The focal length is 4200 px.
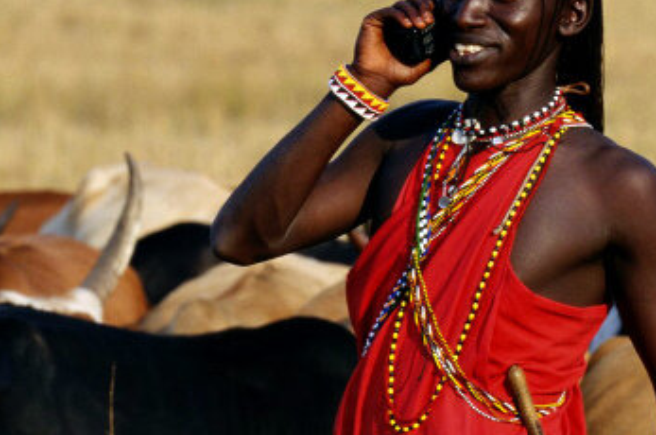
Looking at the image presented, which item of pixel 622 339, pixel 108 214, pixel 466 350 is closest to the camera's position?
pixel 466 350

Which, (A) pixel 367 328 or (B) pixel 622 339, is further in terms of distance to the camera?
(B) pixel 622 339

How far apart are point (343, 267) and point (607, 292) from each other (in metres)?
10.8

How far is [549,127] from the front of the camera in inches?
242

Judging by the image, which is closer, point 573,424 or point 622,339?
point 573,424

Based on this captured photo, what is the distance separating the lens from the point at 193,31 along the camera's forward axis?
49.6m

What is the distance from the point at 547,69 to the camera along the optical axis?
6227 mm

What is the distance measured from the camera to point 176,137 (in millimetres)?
33685

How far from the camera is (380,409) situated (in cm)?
601

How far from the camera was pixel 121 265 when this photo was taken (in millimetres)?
14615

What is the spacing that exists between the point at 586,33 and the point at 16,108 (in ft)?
104

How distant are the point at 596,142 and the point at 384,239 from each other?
36cm

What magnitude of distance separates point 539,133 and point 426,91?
112 ft

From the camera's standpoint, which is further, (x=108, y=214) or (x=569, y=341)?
(x=108, y=214)

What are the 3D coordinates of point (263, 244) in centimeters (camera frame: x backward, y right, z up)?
(-655, -10, -4)

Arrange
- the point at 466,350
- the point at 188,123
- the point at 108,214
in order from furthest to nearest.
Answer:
the point at 188,123, the point at 108,214, the point at 466,350

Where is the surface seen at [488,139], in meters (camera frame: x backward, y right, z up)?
(-6.18, 0.24, 0.12)

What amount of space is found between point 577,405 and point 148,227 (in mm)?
13998

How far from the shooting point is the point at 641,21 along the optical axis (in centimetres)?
5235

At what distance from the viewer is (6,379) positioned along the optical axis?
28.5ft

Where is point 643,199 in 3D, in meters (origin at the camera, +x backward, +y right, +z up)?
(-5.93, 0.45, 0.03)

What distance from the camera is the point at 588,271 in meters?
6.04

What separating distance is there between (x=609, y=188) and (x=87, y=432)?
119 inches
